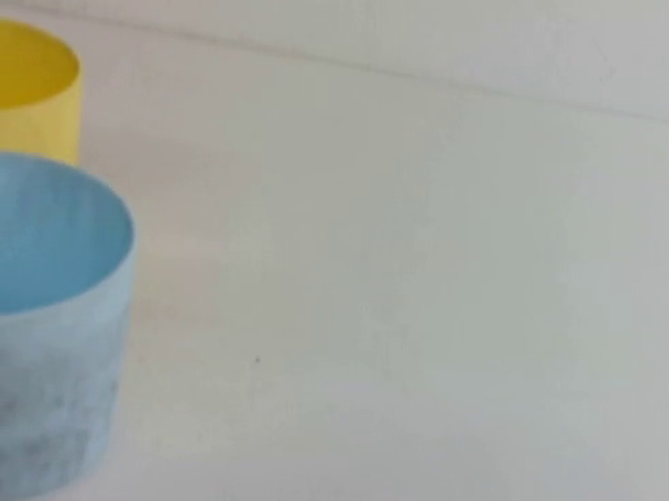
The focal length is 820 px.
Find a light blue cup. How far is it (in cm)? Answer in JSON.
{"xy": [55, 327], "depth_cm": 20.7}
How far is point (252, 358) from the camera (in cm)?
33.2
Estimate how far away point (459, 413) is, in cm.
33.8
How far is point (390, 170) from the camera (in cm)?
47.2
